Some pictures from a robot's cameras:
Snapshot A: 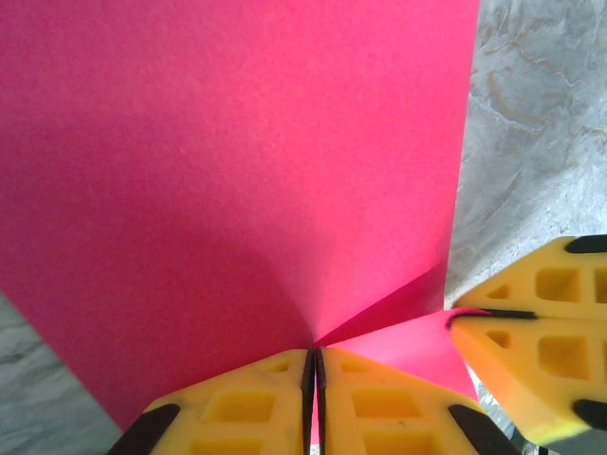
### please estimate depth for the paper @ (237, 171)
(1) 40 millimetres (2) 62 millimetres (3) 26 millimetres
(2) 62 millimetres

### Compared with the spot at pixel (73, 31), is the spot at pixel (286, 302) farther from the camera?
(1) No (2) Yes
(2) Yes

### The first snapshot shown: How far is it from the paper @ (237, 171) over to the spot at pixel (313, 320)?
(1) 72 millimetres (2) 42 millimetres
(2) 42 millimetres

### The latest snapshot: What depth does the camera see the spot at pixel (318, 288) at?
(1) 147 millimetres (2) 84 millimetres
(2) 84 millimetres

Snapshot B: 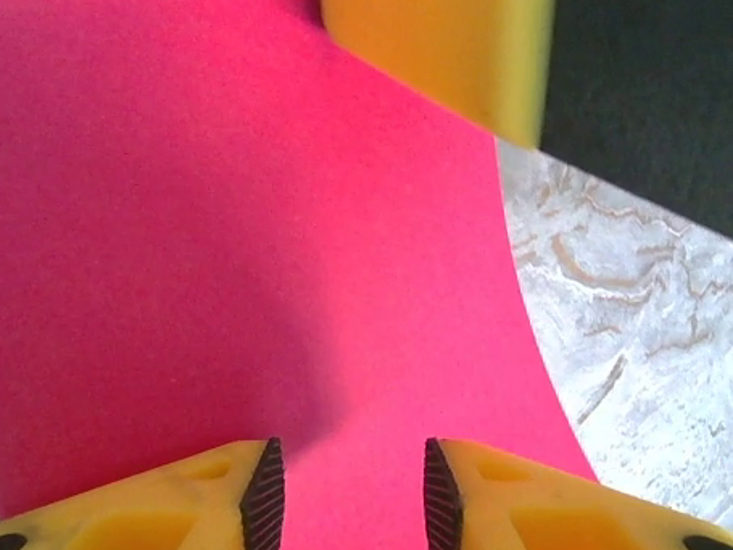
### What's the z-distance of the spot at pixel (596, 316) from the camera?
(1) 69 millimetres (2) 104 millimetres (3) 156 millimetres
(3) 156 millimetres

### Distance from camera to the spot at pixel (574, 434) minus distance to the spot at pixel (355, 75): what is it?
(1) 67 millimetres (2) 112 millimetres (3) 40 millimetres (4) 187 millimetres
(1) 67 millimetres

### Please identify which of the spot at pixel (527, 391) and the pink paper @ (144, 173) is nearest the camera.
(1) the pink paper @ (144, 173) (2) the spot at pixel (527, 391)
(1) the pink paper @ (144, 173)

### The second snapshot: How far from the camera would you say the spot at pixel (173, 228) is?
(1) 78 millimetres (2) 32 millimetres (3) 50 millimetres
(1) 78 millimetres

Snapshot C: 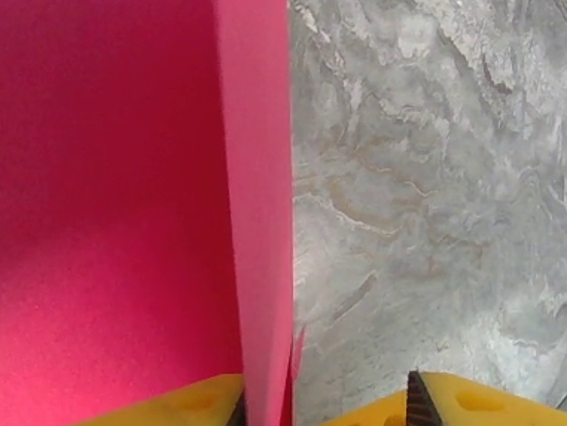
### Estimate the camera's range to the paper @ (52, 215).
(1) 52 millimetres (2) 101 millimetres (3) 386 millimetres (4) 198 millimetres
(2) 101 millimetres

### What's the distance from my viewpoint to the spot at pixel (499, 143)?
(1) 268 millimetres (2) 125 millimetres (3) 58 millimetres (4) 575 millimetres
(1) 268 millimetres

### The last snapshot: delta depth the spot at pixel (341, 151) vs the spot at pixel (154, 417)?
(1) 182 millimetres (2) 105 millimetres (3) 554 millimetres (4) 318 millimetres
(2) 105 millimetres

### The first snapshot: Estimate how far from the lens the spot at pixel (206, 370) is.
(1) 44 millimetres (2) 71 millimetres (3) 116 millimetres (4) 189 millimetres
(2) 71 millimetres

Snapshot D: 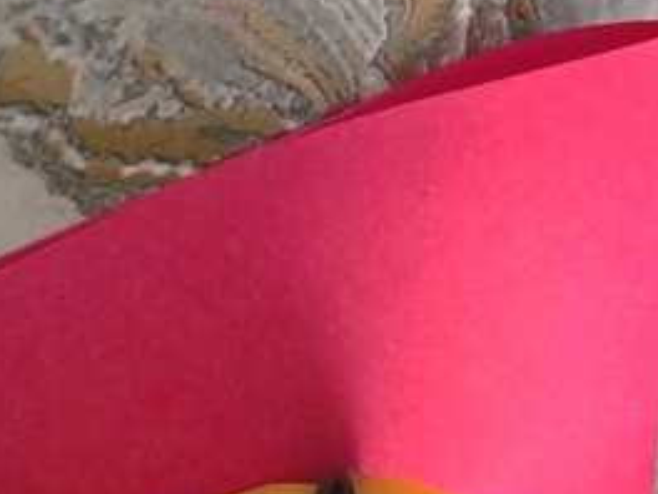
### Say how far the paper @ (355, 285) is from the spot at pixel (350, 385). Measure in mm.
10 millimetres

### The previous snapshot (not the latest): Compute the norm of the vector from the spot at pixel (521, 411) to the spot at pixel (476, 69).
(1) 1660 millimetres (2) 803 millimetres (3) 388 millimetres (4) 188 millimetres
(4) 188 millimetres

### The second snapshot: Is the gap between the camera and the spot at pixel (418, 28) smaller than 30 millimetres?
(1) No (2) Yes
(1) No

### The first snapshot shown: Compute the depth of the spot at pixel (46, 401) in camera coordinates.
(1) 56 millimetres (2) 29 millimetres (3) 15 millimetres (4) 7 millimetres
(1) 56 millimetres

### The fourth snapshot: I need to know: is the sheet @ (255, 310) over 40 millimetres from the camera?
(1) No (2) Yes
(2) Yes

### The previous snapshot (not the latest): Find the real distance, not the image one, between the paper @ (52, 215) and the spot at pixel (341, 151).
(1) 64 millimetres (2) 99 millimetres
(2) 99 millimetres

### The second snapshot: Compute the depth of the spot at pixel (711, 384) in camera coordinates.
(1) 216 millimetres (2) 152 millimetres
(1) 216 millimetres

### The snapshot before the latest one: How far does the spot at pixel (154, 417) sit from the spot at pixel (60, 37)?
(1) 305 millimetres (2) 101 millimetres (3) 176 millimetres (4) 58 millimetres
(4) 58 millimetres

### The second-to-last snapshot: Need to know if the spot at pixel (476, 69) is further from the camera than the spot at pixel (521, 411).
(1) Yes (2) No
(1) Yes

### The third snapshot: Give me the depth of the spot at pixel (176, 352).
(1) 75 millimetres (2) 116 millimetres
(2) 116 millimetres

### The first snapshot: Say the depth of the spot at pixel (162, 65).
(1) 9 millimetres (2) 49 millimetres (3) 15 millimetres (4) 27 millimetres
(2) 49 millimetres

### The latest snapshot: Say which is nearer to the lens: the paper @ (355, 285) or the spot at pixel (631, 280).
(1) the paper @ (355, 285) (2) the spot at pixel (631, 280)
(1) the paper @ (355, 285)

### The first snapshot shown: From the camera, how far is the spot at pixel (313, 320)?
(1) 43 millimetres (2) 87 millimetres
(2) 87 millimetres

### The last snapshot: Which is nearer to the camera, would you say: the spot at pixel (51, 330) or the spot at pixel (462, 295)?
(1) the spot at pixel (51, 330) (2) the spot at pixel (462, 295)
(1) the spot at pixel (51, 330)

